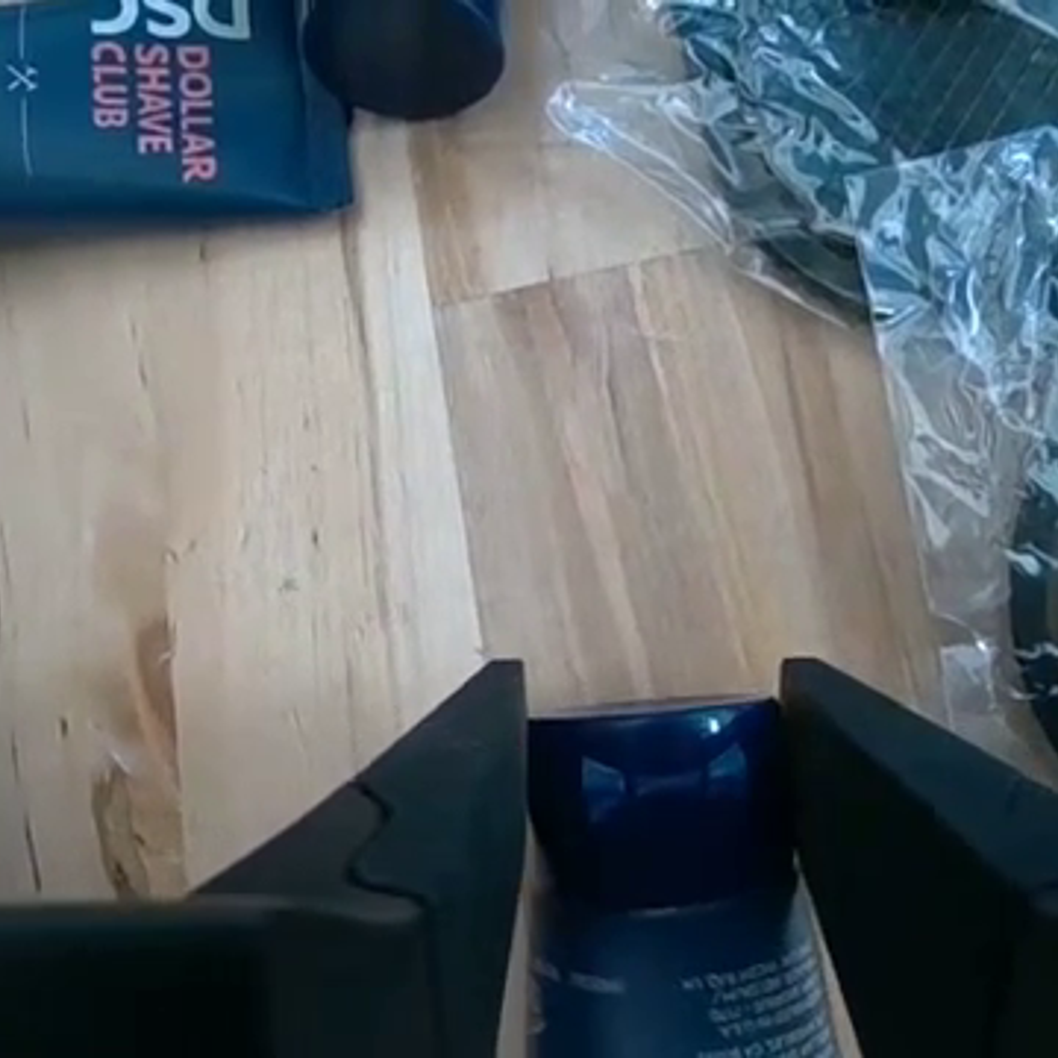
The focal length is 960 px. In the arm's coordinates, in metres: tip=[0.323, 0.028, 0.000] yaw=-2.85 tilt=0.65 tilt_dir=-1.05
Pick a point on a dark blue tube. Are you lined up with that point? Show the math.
Dark blue tube: pixel (653, 856)
Spot straight below the gripper: (671, 690)
Error right in the image: about -0.001 m
Error up in the image: about -0.017 m
Image right, in the arm's axes = (cos(yaw), sin(yaw)) = (cos(-2.85), sin(-2.85)) = (-0.958, -0.287)
Image up, in the arm's axes = (-sin(yaw), cos(yaw)) = (0.287, -0.958)
Move = error right * image right + error up * image up = -0.001 * (-0.958, -0.287) + (-0.017) * (0.287, -0.958) = (-0.004, 0.017) m
Goal = tip + move = (0.323, 0.028) + (-0.004, 0.017) = (0.319, 0.045) m
Distance to move = sqrt((-0.004)^2 + 0.017^2) = 0.017 m
Lined up (within 0.02 m)? 0.017 < 0.02, so yes
